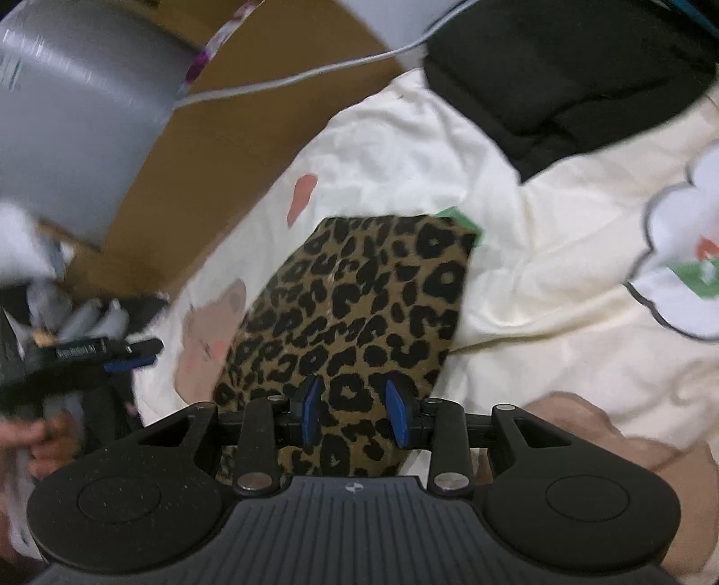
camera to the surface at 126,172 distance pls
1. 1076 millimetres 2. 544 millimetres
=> 2
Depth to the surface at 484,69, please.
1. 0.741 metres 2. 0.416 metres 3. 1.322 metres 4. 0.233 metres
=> 4
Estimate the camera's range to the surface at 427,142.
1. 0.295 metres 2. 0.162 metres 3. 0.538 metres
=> 1
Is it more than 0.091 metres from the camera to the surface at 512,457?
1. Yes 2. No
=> 2
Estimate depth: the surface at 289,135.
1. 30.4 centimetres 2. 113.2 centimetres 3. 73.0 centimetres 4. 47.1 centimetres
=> 4
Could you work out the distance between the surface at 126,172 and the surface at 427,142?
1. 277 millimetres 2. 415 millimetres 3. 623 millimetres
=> 3
